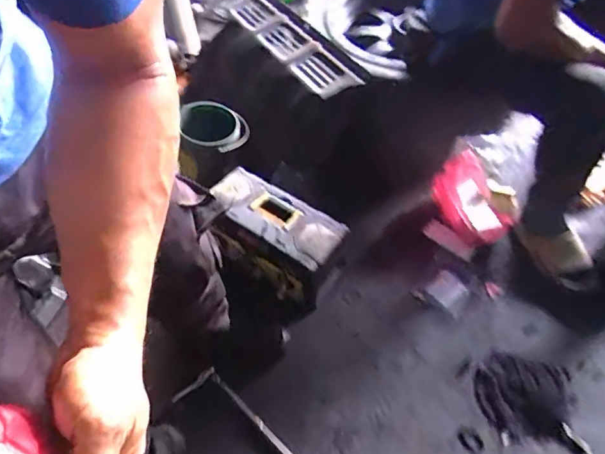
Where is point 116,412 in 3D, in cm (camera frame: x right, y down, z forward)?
(-12.1, 12.0, 29.2)

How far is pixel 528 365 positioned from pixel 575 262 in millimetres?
317

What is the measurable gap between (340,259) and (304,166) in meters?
0.35

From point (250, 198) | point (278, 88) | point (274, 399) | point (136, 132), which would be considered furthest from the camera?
point (278, 88)

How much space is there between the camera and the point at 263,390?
1.03 metres

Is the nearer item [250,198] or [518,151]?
[250,198]

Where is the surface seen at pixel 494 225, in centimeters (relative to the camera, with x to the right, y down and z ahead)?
(49.8, -0.6, 122.1)

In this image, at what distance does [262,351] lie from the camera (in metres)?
1.06

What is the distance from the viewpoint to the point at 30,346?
57.8 centimetres

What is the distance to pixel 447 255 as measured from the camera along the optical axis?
51.13 inches

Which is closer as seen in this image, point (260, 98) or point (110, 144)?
point (110, 144)

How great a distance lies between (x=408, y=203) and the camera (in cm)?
136.7

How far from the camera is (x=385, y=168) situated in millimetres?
1407

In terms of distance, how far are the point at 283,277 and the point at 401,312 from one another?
318mm

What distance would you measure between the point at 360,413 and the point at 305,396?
12.5cm

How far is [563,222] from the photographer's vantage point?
4.148 feet

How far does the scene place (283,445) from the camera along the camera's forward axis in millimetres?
984

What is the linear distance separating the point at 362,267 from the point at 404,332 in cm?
20.8

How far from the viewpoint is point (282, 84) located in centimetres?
140.9

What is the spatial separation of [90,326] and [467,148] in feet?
3.80

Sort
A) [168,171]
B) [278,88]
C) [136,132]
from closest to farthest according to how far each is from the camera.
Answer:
[136,132], [168,171], [278,88]

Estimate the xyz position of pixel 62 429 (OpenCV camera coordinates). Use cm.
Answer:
(-15.4, 13.0, 28.6)

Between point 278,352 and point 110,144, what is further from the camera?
point 278,352
